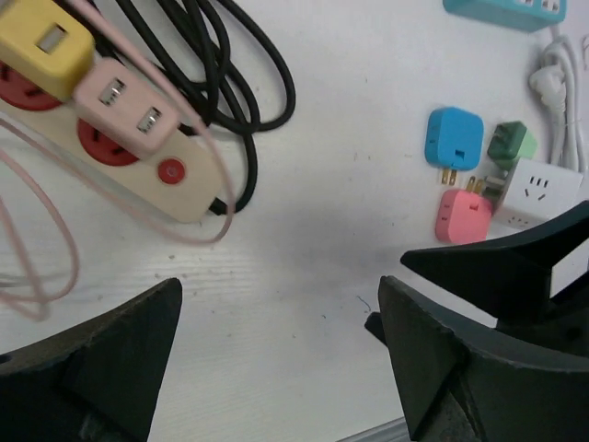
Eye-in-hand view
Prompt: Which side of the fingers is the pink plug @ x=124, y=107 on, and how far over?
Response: It's 6.7 cm left.

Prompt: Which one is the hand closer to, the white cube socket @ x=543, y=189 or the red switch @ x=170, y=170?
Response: It's the red switch.

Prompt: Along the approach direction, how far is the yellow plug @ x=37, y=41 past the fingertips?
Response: 6.4 cm ahead.

